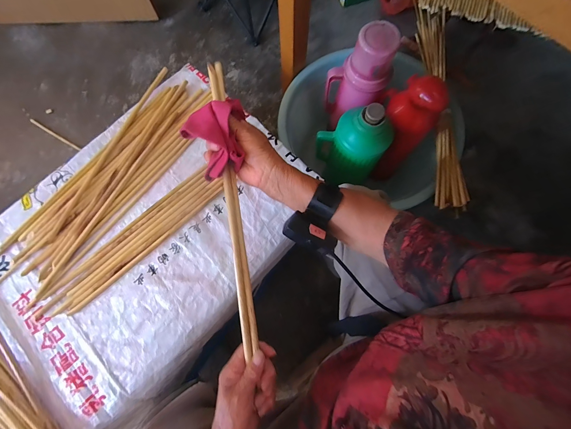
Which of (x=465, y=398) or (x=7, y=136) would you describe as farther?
(x=7, y=136)

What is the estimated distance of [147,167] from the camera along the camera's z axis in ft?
1.812

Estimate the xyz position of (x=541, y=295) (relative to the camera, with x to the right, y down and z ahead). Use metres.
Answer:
(0.177, 0.056, 0.183)

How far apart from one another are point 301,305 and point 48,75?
3.920 ft

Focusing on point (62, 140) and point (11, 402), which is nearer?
point (11, 402)

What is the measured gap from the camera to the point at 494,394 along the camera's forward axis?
0.173 m

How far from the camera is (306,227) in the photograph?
33.9 centimetres

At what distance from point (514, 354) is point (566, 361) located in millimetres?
28

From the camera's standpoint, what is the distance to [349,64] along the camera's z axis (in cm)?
61.0

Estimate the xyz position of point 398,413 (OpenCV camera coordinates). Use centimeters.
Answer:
(9.6, 16.9, 22.6)

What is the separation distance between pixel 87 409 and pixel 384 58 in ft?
2.816

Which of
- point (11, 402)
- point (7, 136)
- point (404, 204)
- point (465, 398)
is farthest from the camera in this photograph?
point (7, 136)

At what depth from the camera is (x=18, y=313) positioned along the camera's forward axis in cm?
49.5

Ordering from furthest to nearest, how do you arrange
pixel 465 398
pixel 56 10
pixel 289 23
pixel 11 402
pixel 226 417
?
pixel 56 10, pixel 289 23, pixel 11 402, pixel 226 417, pixel 465 398

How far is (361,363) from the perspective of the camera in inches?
11.78

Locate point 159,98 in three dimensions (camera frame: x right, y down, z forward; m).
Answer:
(-0.280, -0.258, 0.589)

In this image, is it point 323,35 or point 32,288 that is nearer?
point 32,288

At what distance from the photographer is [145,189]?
55.1cm

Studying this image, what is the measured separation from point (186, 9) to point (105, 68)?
0.377 meters

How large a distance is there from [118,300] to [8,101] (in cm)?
94.7

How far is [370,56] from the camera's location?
55.1 cm

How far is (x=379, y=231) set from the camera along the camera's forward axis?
1.126ft

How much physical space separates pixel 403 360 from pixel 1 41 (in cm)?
156.4
